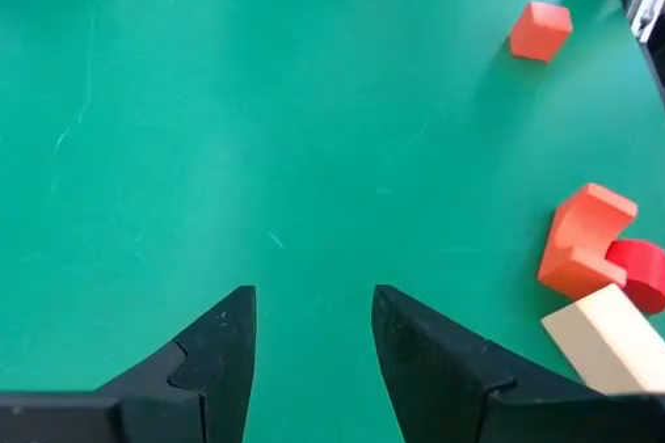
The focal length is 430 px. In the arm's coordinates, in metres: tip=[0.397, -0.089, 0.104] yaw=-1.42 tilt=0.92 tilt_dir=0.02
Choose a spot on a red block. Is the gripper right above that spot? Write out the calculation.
Red block: pixel (636, 254)
Where the gripper would land: (260, 395)
Error right in the image: about 0.210 m
Error up in the image: about 0.077 m
Image right, in the arm's axes = (cos(yaw), sin(yaw)) = (cos(-1.42), sin(-1.42)) = (0.150, -0.989)
Image up, in the arm's axes = (-sin(yaw), cos(yaw)) = (0.989, 0.150)
Move = error right * image right + error up * image up = 0.210 * (0.150, -0.989) + 0.077 * (0.989, 0.150) = (0.108, -0.196) m
Target = tip + move = (0.397, -0.089) + (0.108, -0.196) = (0.505, -0.285) m
Distance to move = sqrt(0.108^2 + (-0.196)^2) = 0.224 m
Lined up (within 0.02 m)? 0.224 >= 0.02, so no
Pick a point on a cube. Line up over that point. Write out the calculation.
Cube: pixel (541, 32)
Where the gripper would land: (260, 395)
Error right in the image: about 0.207 m
Error up in the image: about 0.267 m
Image right, in the arm's axes = (cos(yaw), sin(yaw)) = (cos(-1.42), sin(-1.42)) = (0.150, -0.989)
Image up, in the arm's axes = (-sin(yaw), cos(yaw)) = (0.989, 0.150)
Move = error right * image right + error up * image up = 0.207 * (0.150, -0.989) + 0.267 * (0.989, 0.150) = (0.295, -0.165) m
Target = tip + move = (0.397, -0.089) + (0.295, -0.165) = (0.692, -0.254) m
Distance to move = sqrt(0.295^2 + (-0.165)^2) = 0.338 m
Lined up before moving (within 0.02 m)? 0.338 >= 0.02, so no
